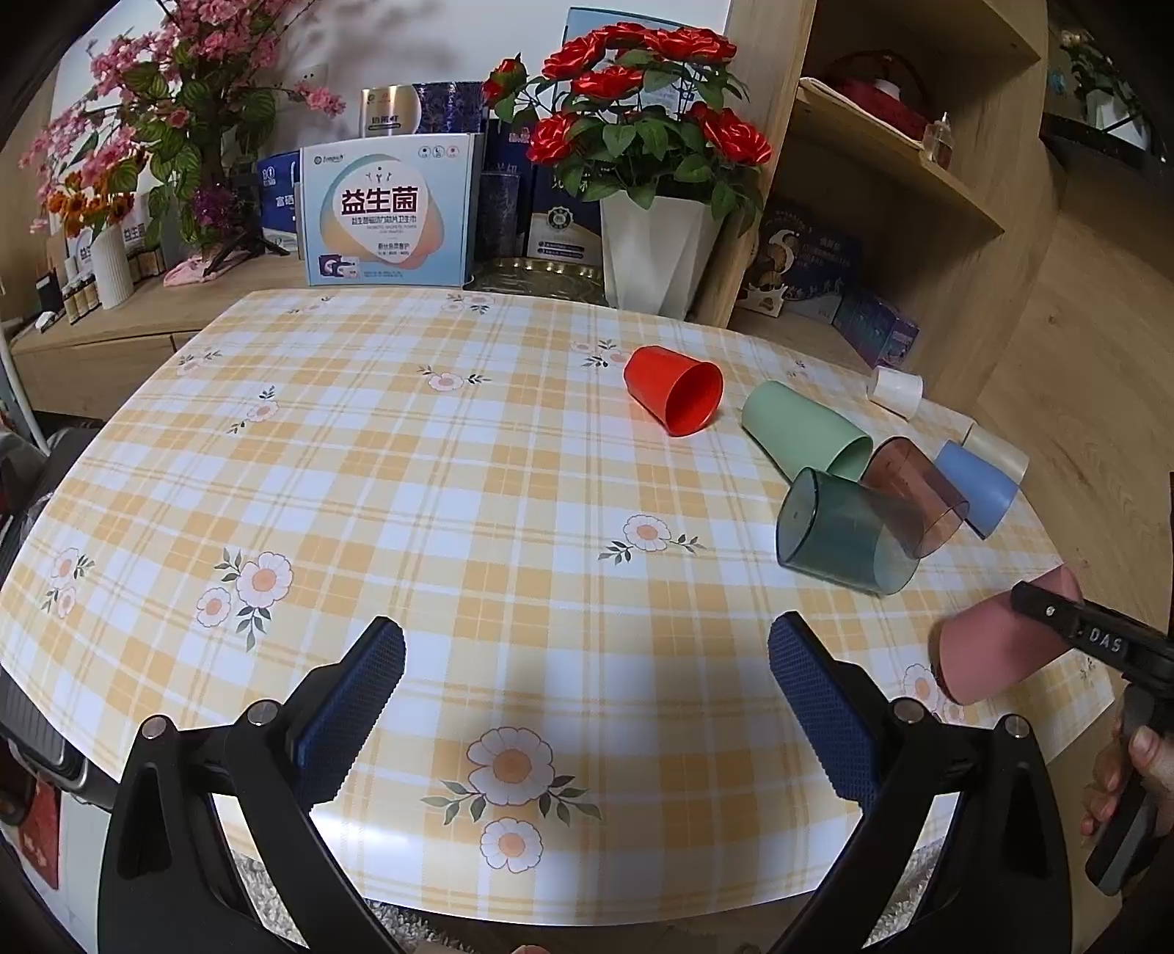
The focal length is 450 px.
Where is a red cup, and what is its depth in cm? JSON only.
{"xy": [695, 395], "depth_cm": 38.4}
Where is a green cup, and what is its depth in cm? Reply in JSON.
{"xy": [800, 432], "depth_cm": 32.3}
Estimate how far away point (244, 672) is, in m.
0.173
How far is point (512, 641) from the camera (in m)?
0.223
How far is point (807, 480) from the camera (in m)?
0.272
